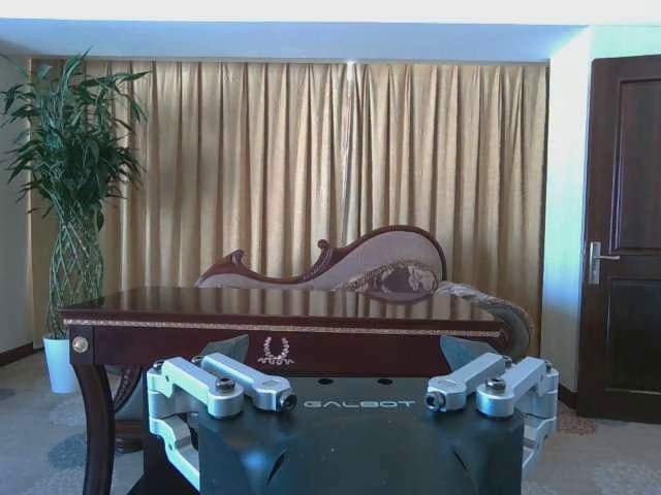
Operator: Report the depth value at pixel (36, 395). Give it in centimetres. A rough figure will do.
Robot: The camera is 245 cm from pixel (36, 395).
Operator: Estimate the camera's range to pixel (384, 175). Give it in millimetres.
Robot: It's about 3213 mm away.
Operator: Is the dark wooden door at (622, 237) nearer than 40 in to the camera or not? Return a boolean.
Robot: false
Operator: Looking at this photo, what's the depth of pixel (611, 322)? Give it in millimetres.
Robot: Roughly 2232 mm.
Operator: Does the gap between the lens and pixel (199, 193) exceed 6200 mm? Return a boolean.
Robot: false
